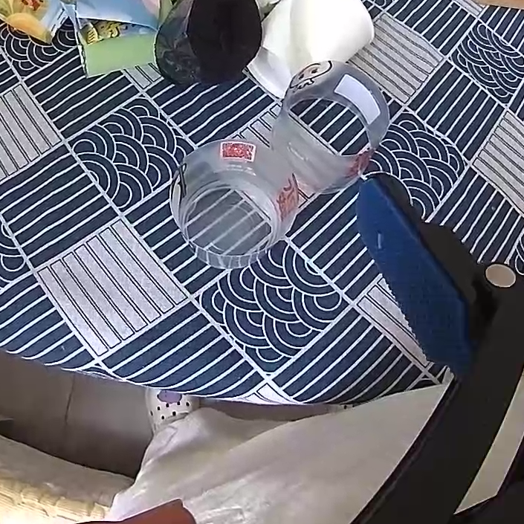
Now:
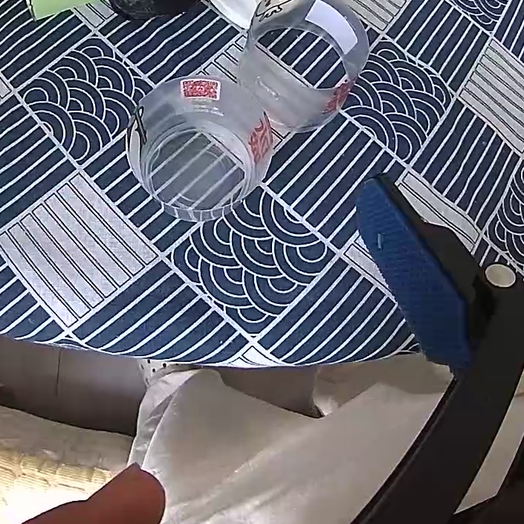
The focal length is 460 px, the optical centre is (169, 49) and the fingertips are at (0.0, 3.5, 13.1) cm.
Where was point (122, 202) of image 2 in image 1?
[158, 248]
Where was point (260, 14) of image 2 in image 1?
[294, 86]
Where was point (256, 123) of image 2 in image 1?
[284, 183]
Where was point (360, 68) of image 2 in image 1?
[382, 137]
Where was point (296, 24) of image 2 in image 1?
[325, 95]
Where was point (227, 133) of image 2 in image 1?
[257, 191]
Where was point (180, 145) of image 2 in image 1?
[215, 200]
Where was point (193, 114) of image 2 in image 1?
[228, 173]
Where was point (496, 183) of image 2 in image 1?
[503, 245]
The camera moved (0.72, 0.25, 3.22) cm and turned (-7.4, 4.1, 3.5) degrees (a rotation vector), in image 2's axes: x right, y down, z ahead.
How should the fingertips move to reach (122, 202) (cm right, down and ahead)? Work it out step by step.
Same point in image 1: (158, 248)
Lens distortion: too large to triangulate
Depth by eye ≈ 26.7 cm
Right of the camera ≈ -2.9 cm
Down from the camera ≈ 9.3 cm
From the fingertips = (right, down, depth) - fingertips = (-2.9, 9.3, 26.7) - (0.0, 3.5, 13.1) = (-2.9, 5.8, 13.6) cm
Would closing now pinch that exact spot? no
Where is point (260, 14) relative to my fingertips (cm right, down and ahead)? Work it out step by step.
Same point in image 1: (294, 86)
Lens distortion: small
With the camera's turn undone = (294, 86) rotated by (7.4, -4.1, -3.5) degrees = (259, 20)
Disparity in y = 20 - 14 = 6 px, too small to triangulate
Depth by eye ≈ 27.1 cm
Right of the camera = (x - centre x) × depth / focal length = (260 - 169) × 27.1 / 460 = 5.4 cm
Down from the camera = (y - centre y) × depth / focal length = (14 - 49) × 27.1 / 460 = -2.1 cm
From the fingertips = (right, down, depth) - fingertips = (5.4, -2.1, 27.1) - (0.0, 3.5, 13.1) = (5.4, -5.6, 14.0) cm
Would closing now pinch that exact spot? no
